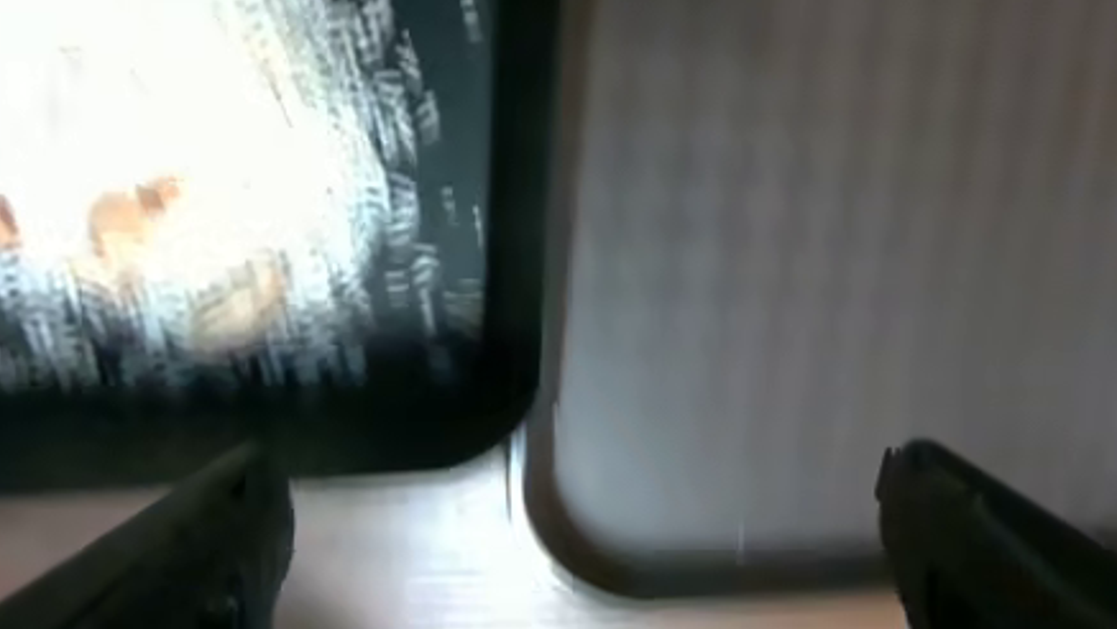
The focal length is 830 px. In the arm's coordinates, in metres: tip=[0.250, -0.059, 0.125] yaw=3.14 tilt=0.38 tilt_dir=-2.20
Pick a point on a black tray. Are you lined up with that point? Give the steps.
Black tray: at (410, 395)
Spot straight below the gripper: (464, 243)
Error right in the picture ≈ -0.015 m
Error up in the picture ≈ -0.042 m
Picture right, in the arm's axes = (cos(yaw), sin(yaw)) = (cos(3.14), sin(3.14)) = (-1.000, 0.002)
Picture up, in the arm's axes = (-sin(yaw), cos(yaw)) = (-0.002, -1.000)
Move = error right · picture right + error up · picture up = -0.015 · (-1.000, 0.002) + (-0.042) · (-0.002, -1.000) = (0.015, 0.042) m
Target = tip + move = (0.250, -0.059) + (0.015, 0.042) = (0.265, -0.017) m
Distance to move = √(0.015² + 0.042²) = 0.045 m
Lined up (within 0.02 m)? 0.045 ≥ 0.02, so no
